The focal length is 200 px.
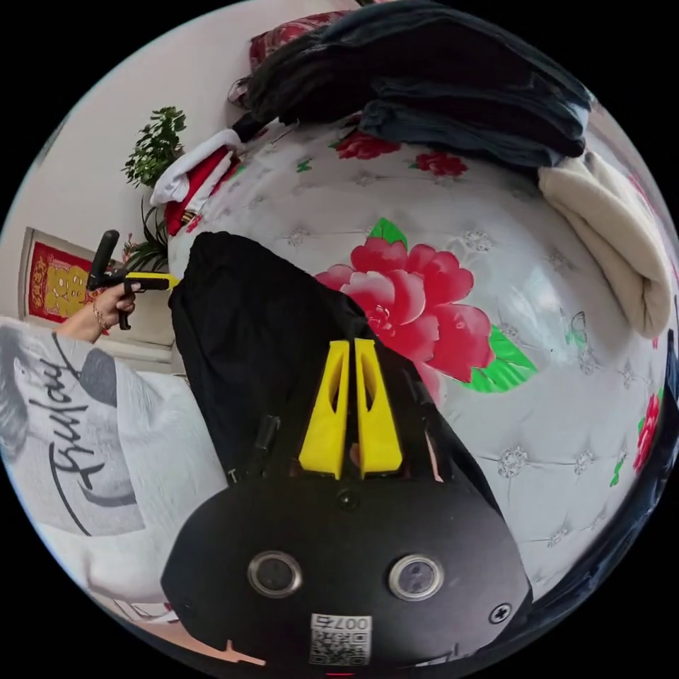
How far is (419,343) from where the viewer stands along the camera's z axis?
0.598 feet

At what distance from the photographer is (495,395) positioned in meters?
0.148

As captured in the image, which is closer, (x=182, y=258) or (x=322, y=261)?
(x=322, y=261)

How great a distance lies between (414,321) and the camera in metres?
0.187

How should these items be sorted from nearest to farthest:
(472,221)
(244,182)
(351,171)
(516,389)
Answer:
(516,389) < (472,221) < (351,171) < (244,182)

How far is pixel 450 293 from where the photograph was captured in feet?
0.590

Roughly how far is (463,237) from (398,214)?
0.086m

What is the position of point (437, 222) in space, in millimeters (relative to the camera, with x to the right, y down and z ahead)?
(116, -148, 197)

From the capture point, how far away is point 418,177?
216 mm

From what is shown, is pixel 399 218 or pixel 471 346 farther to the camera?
pixel 399 218

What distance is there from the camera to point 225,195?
418 mm

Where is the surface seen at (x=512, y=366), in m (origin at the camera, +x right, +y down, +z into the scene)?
(0.163, 0.019, 0.147)

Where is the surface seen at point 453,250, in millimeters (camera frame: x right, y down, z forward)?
(125, -106, 185)

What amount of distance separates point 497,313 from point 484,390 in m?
0.076

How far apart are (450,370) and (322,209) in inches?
11.09

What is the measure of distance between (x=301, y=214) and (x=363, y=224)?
0.376ft

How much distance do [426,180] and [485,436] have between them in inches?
12.84

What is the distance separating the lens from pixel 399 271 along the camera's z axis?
20.2cm

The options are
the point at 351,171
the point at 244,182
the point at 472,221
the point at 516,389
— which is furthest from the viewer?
the point at 244,182

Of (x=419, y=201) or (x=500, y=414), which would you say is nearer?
(x=500, y=414)

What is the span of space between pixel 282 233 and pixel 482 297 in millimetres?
291

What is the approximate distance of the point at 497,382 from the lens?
15.0cm

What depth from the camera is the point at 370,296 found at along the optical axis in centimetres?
20.8
